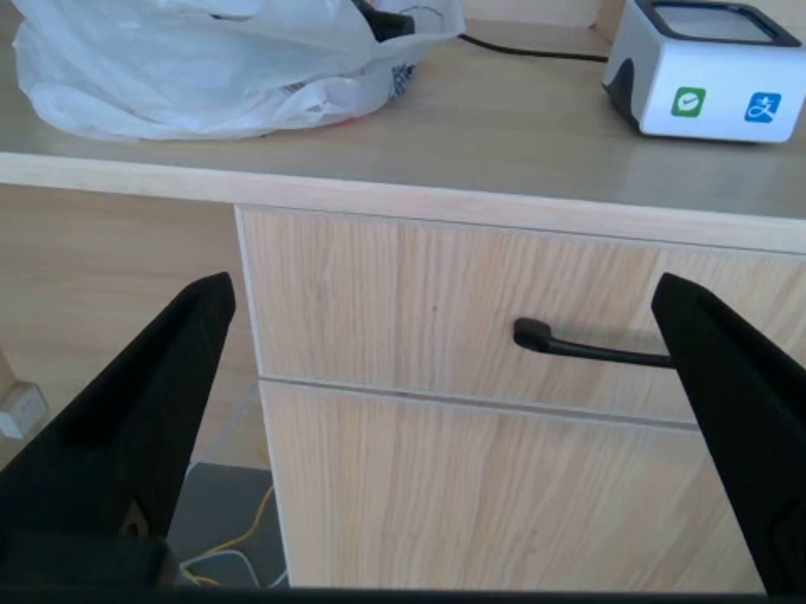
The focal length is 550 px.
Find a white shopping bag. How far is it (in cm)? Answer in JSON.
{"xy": [136, 67], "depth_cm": 27.9}
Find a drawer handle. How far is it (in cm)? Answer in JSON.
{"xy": [533, 334], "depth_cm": 32.2}
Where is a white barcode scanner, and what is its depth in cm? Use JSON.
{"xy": [707, 78], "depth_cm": 31.9}
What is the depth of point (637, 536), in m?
0.454
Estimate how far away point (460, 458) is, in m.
0.415
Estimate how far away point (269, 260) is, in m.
0.322
